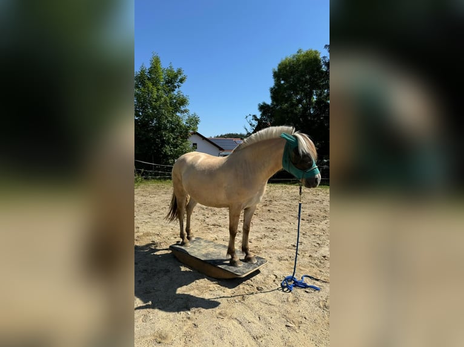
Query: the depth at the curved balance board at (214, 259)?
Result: 329 centimeters.
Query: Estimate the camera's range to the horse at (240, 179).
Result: 315 centimeters.
